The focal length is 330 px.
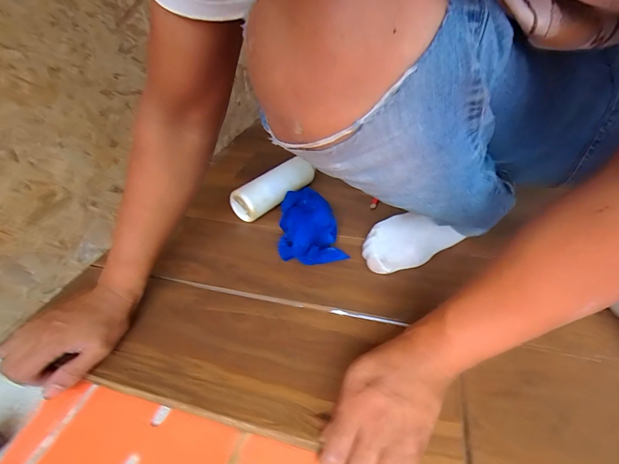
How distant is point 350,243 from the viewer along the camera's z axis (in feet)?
1.762

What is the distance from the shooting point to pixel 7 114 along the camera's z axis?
38.4 centimetres

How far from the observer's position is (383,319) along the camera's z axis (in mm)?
416

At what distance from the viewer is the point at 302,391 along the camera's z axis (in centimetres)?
34.7

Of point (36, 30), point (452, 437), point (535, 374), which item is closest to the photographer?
point (452, 437)

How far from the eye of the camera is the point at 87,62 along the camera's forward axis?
0.469 meters

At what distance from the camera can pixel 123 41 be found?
52.3 centimetres

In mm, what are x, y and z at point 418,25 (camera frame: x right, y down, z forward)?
(61, -117, 185)

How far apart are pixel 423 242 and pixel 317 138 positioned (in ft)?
1.012

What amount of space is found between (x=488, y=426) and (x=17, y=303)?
1.874 ft

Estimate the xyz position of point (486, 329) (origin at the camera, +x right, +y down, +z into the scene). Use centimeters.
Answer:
(15.2, 8.3, 28.1)

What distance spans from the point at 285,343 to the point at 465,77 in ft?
1.067

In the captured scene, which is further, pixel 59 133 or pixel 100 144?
pixel 100 144

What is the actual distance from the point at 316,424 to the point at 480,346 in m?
0.172

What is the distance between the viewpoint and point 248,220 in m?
0.591

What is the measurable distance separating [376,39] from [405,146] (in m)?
0.078

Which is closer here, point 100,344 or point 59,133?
point 100,344

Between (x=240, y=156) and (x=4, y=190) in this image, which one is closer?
(x=4, y=190)

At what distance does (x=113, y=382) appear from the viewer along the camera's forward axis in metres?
0.362

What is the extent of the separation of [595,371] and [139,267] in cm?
53.3

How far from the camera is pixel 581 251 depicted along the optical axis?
0.773ft

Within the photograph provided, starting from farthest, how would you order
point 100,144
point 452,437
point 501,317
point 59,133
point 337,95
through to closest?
point 100,144 → point 59,133 → point 452,437 → point 501,317 → point 337,95

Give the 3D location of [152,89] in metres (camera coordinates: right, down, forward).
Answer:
(-0.166, -0.151, 0.349)
